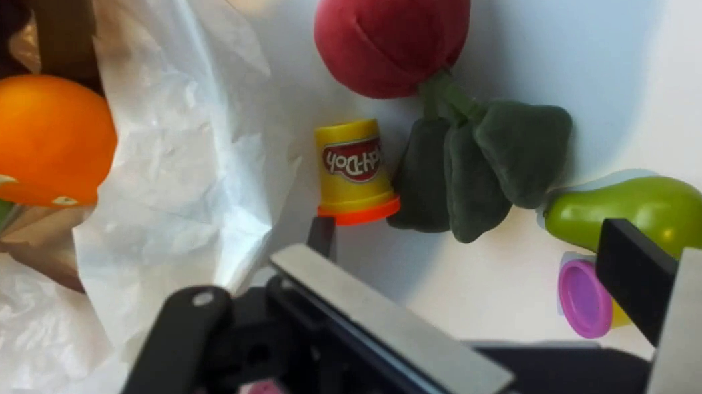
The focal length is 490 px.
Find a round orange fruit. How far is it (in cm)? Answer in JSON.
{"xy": [33, 137], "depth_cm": 23.0}
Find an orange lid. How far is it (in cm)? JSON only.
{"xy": [360, 214], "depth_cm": 27.5}
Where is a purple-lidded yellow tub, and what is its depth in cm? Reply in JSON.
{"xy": [585, 298], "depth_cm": 33.0}
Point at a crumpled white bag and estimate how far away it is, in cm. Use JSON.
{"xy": [177, 150], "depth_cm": 24.4}
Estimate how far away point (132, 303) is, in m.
0.224
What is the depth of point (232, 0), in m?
0.287
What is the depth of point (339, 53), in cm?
24.0
